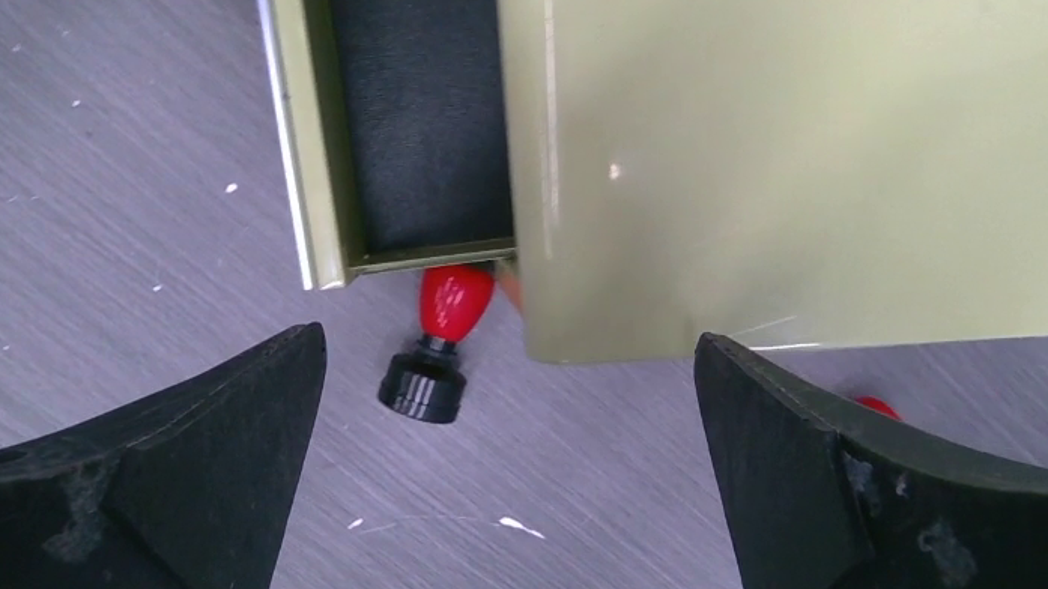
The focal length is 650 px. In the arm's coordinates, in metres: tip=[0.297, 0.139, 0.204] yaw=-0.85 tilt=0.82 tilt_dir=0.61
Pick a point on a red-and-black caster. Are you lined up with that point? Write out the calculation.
Red-and-black caster: at (423, 385)
Where the gripper would land, going straight down: (471, 283)
Gap right in the picture ~ -0.022 m
Gap up in the picture ~ -0.047 m
Picture right, in the arm's axes = (cos(yaw), sin(yaw)) = (cos(-0.85), sin(-0.85)) = (0.660, -0.751)
Picture up, in the arm's axes = (-sin(yaw), cos(yaw)) = (0.751, 0.660)
Move = gap right * picture right + gap up * picture up = -0.022 * (0.660, -0.751) + (-0.047) * (0.751, 0.660) = (-0.050, -0.014) m
Target = tip + move = (0.297, 0.139) + (-0.050, -0.014) = (0.247, 0.125) m
Length of the move = sqrt((-0.050)**2 + (-0.014)**2) = 0.052 m
Lined up (within 0.02 m)? 0.052 >= 0.02, so no
